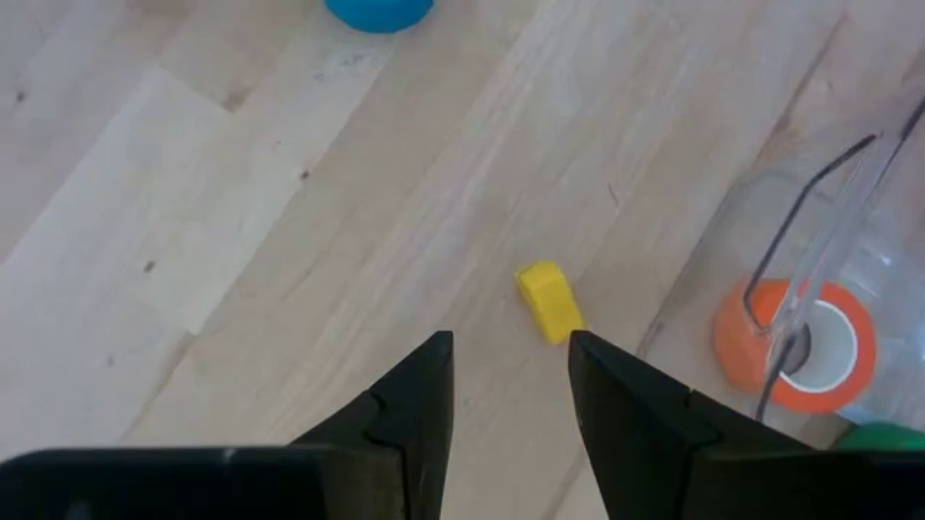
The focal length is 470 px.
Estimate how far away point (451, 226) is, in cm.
23.4
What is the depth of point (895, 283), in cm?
24.9
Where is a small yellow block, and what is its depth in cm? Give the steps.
Position in the image: (544, 288)
Edges: (532, 310), (569, 291)
Size in the image = sqrt((569 - 532)^2 + (310 - 291)^2) = 42 px
True size ≈ 1.9 cm
Depth = focal length * true size / size in the image = 470 * 1.9 / 42 = 21.3 cm
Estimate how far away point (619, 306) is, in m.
0.238
